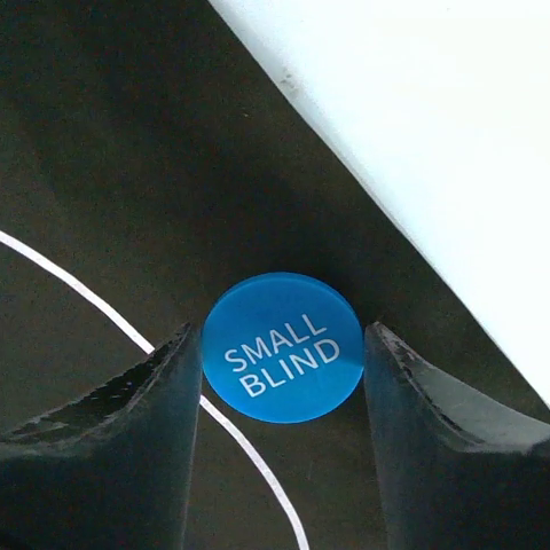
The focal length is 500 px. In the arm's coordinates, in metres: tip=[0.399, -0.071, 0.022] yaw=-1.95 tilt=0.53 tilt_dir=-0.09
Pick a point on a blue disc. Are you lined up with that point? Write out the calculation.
Blue disc: pixel (283, 332)
Spot straight below the gripper: (284, 333)
Error right in the image ≈ 0.000 m
Error up in the image ≈ 0.000 m
Image right, in the arm's axes = (cos(yaw), sin(yaw)) = (cos(-1.95), sin(-1.95)) = (-0.370, -0.929)
Image up, in the arm's axes = (-sin(yaw), cos(yaw)) = (0.929, -0.370)
Move = error right × image right + error up × image up = 0.000 × (-0.370, -0.929) + 0.000 × (0.929, -0.370) = (0.000, 0.000) m
Goal = tip + move = (0.399, -0.071) + (0.000, 0.000) = (0.399, -0.071) m
Length of the move = √(0.000² + 0.000²) = 0.000 m
Lined up (within 0.02 m)? 0.000 < 0.02, so yes
